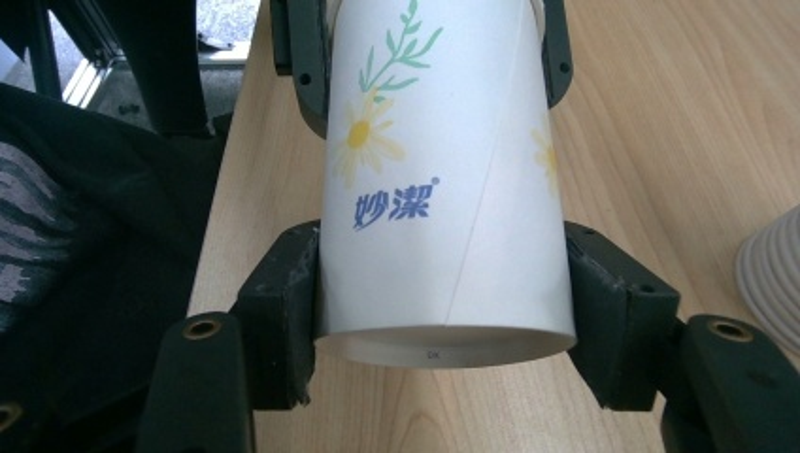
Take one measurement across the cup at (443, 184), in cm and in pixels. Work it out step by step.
Physical size ~ 4.6 cm
Edge pixels: (325, 184), (557, 184)
Size in pixels = 557 - 325 = 232 px
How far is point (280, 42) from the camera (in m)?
0.089
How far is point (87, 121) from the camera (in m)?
0.270
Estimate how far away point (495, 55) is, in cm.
7.7
